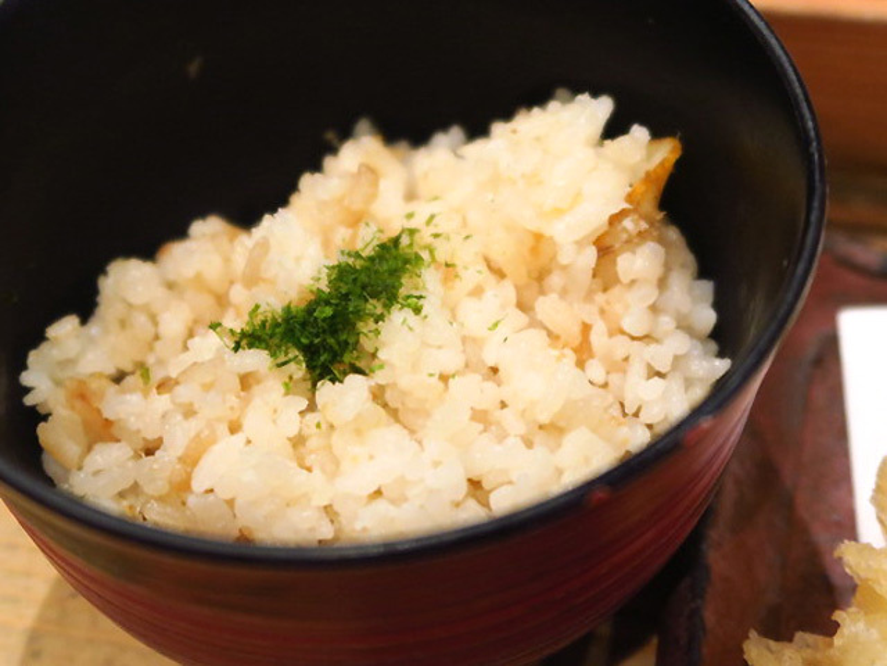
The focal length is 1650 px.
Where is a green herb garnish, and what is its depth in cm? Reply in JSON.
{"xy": [337, 312], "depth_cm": 21.7}
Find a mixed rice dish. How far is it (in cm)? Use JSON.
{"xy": [392, 339], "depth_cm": 21.5}
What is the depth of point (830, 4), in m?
0.263
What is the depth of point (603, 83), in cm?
24.0
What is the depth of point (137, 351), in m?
0.232
